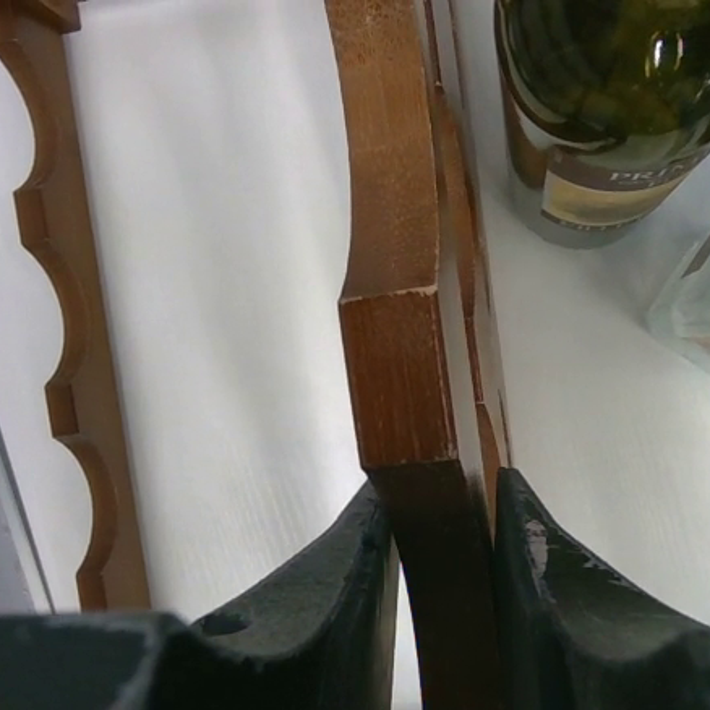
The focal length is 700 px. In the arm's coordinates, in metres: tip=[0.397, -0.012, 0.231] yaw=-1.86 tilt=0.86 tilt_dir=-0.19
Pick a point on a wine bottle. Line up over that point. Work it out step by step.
Wine bottle: at (634, 73)
Spot straight below the gripper: (503, 415)
Error right in the image ≈ 0.042 m
Error up in the image ≈ 0.092 m
Image right, in the arm's axes = (cos(yaw), sin(yaw)) = (cos(-1.86), sin(-1.86)) = (-0.285, -0.958)
Image up, in the arm's axes = (-sin(yaw), cos(yaw)) = (0.958, -0.285)
Move = error right × image right + error up × image up = 0.042 × (-0.285, -0.958) + 0.092 × (0.958, -0.285) = (0.076, -0.066) m
Goal = tip + move = (0.397, -0.012) + (0.076, -0.066) = (0.473, -0.078) m
Distance to move = √(0.076² + (-0.066)²) = 0.101 m
Lined up to begin with (within 0.02 m)? 0.101 ≥ 0.02, so no
